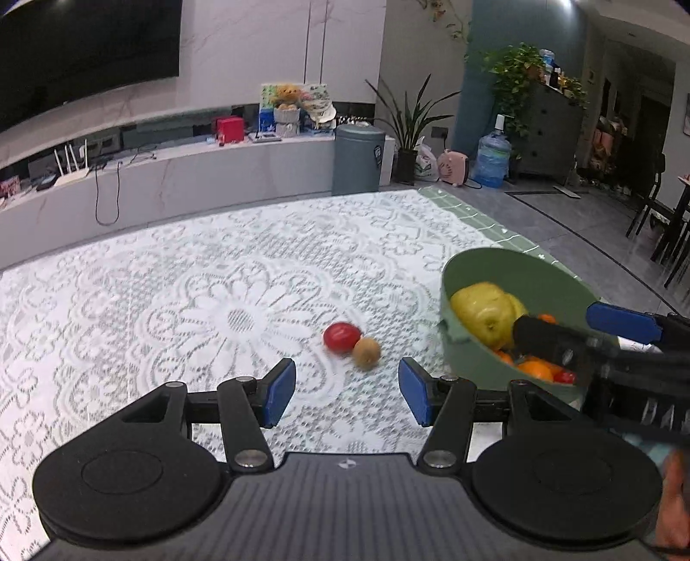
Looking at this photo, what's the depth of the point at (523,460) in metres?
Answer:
That's 0.05 metres.
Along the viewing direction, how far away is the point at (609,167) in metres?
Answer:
3.31 metres.
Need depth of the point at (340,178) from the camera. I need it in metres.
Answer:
Its depth is about 1.58 metres.
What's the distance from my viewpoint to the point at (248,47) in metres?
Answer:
Around 1.28 metres.
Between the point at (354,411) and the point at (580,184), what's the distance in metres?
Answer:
About 4.25 metres.
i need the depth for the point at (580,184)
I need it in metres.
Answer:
Approximately 3.05 metres.
